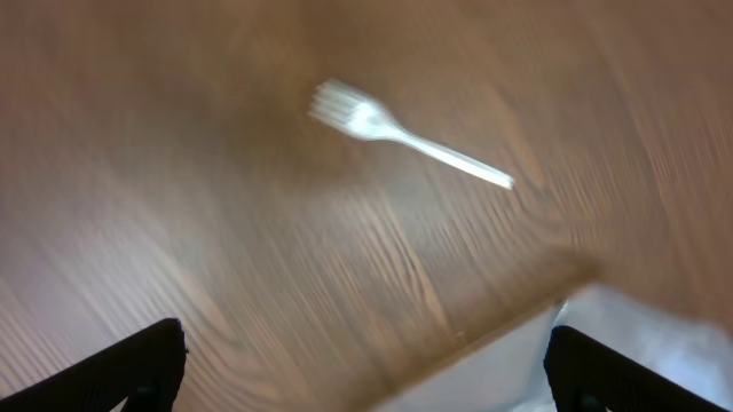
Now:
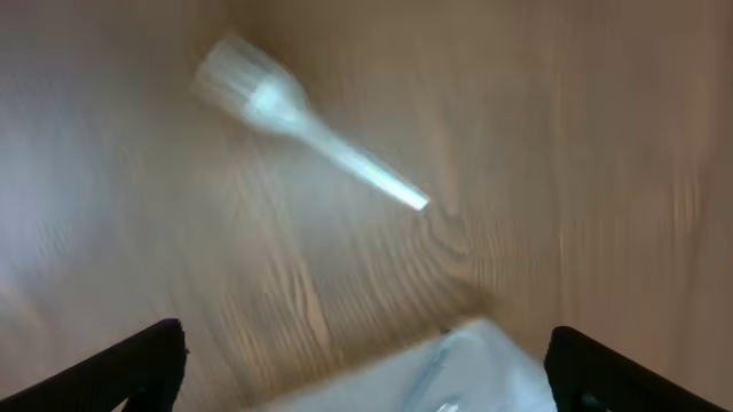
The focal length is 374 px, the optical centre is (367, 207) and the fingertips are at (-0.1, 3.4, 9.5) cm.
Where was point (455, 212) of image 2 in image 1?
[542, 185]
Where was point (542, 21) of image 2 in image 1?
out of view
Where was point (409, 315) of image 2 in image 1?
[518, 289]
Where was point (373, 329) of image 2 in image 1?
[487, 305]
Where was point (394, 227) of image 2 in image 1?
[487, 207]
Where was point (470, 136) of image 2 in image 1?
[538, 114]
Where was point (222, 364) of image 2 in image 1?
[360, 353]
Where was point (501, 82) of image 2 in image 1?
[553, 62]
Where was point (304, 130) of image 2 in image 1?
[395, 133]
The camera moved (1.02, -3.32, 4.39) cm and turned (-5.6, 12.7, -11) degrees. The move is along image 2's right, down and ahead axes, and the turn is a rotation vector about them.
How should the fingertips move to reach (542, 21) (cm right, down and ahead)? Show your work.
Same point in image 1: out of view, so can't triangulate
Depth by eye ≈ 25.4 cm
Right of the camera ≈ 12.0 cm
Down from the camera ≈ -12.8 cm
From the fingertips = (right, down, depth) - fingertips = (12.0, -12.8, 25.4) - (-0.1, 3.4, 9.5) = (12.1, -16.2, 15.9) cm
Between the fingers? no
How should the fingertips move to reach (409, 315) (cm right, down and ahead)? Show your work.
Same point in image 1: (518, 289)
Lens distortion: small
Without the rotation = (518, 289) rotated by (5.6, -12.7, 11) degrees = (413, 266)
Parallax in y = 266 - 315 = -49 px
Pixels from centre = 266 - 207 = 59 px
Depth = (focal length * move down - pixels from centre * move ahead) / parallax = (374 * (-3.32) - 59 * 4.39) / (-49) = (-1241.68 - 259.01) / (-49) = -1500.69 / (-49) = 30.6 cm
Right of the camera = (x - centre x) * depth / focal length = (409 - 367) * 30.6 / 374 = 3.4 cm
Down from the camera = (y - centre y) * depth / focal length = (315 - 207) * 30.6 / 374 = 8.8 cm
From the fingertips = (right, down, depth) - fingertips = (3.4, 8.8, 30.6) - (-0.1, 3.4, 9.5) = (3.5, 5.4, 21.1) cm
Between the fingers? no
